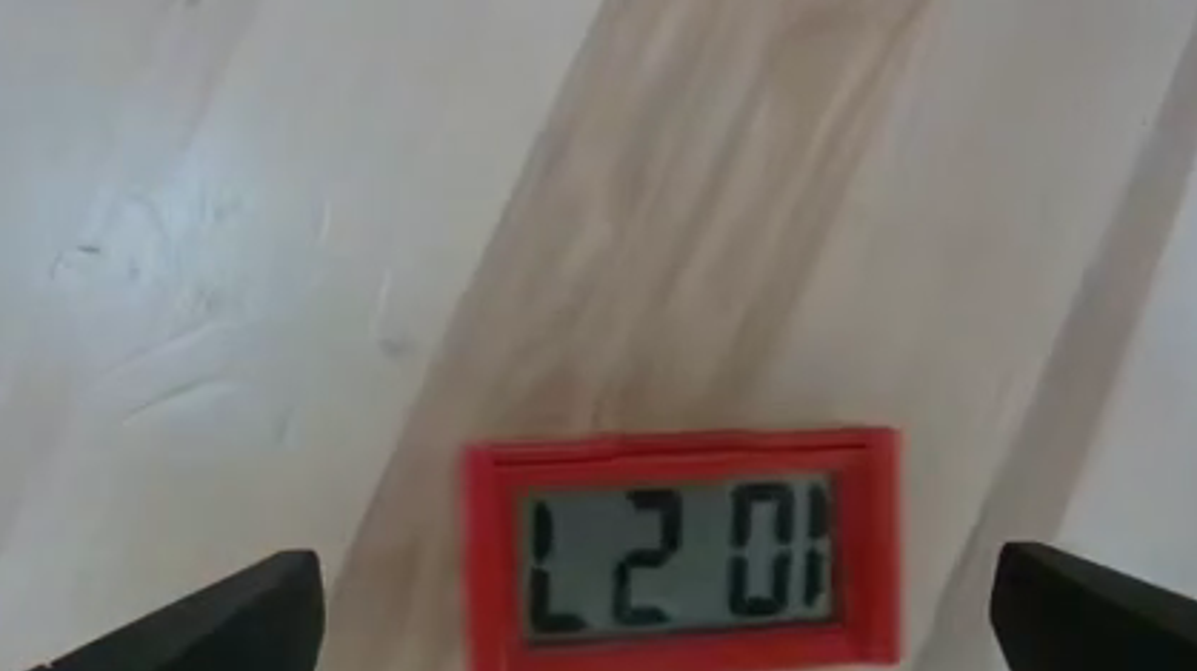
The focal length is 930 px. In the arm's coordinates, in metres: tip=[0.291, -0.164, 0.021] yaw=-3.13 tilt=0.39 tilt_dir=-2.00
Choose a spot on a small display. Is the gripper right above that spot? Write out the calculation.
Small display: pixel (647, 558)
Where the gripper would land: (630, 562)
Offset right in the picture ~ 0.002 m
Offset up in the picture ~ 0.000 m
Picture right, in the arm's axes = (cos(yaw), sin(yaw)) = (cos(-3.13), sin(-3.13)) = (-1.000, -0.012)
Picture up, in the arm's axes = (-sin(yaw), cos(yaw)) = (0.012, -1.000)
Move = offset right * picture right + offset up * picture up = 0.002 * (-1.000, -0.012) + 0.000 * (0.012, -1.000) = (-0.002, 0.000) m
Goal = tip + move = (0.291, -0.164) + (-0.002, 0.000) = (0.289, -0.164) m
Length of the move = sqrt((-0.002)**2 + 0.000**2) = 0.002 m
Lined up (within 0.02 m)? 0.002 < 0.02, so yes
